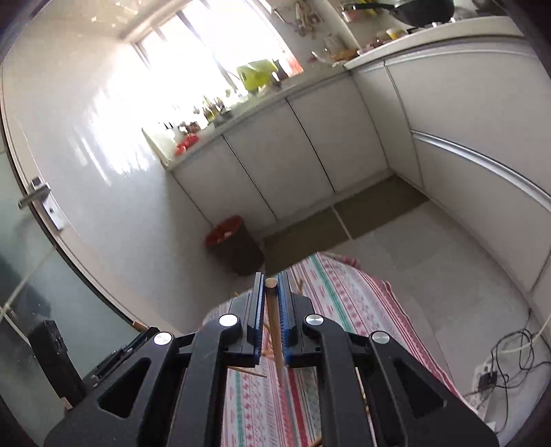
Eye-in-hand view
distance camera the red-rimmed dark bin Answer: About 44.4 inches.
Need to know how long the red-rimmed dark bin is before moving on. Answer: About 14.5 inches.
Do you know how wide the red-rimmed dark bin is? Answer: About 9.3 inches.
